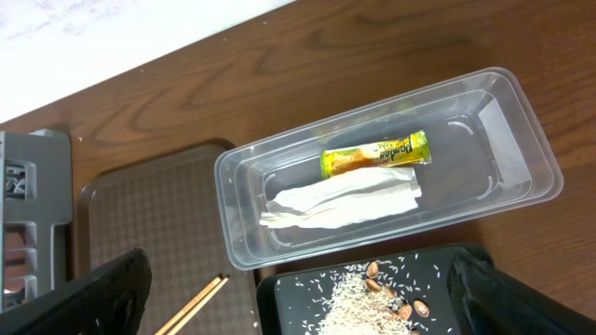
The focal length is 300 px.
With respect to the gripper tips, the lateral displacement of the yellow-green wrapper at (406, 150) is 5.2 in to the right.
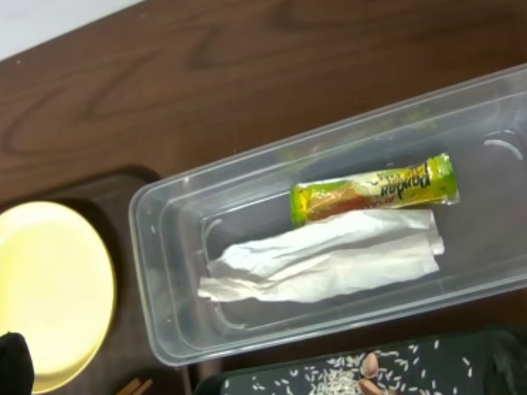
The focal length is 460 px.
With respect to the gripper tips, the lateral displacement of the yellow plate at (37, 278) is 8.8 in to the left.
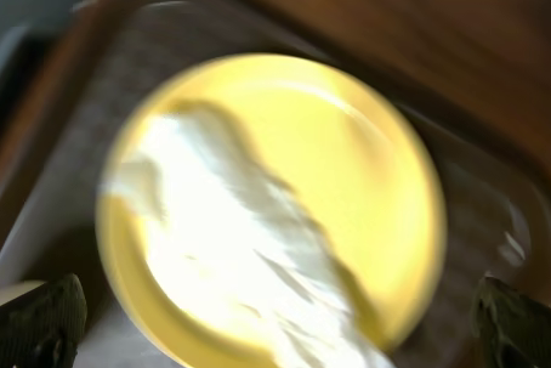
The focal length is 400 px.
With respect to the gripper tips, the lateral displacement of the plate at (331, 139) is 1.3 in to the right.
